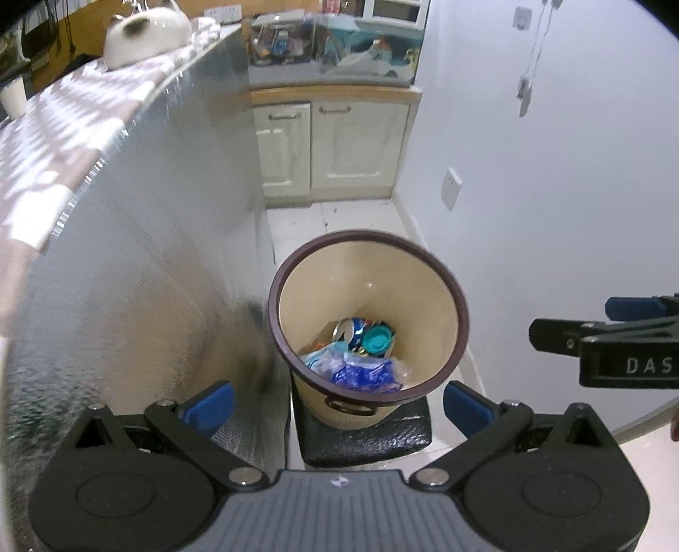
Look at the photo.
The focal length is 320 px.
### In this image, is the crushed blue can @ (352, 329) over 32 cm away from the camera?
yes

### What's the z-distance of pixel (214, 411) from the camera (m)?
0.117 m

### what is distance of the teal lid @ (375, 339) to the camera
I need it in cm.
55.8 cm

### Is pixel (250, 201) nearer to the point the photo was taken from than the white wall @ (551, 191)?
no

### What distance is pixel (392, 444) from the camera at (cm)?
54.8 cm

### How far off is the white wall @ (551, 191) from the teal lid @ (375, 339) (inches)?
17.6 in

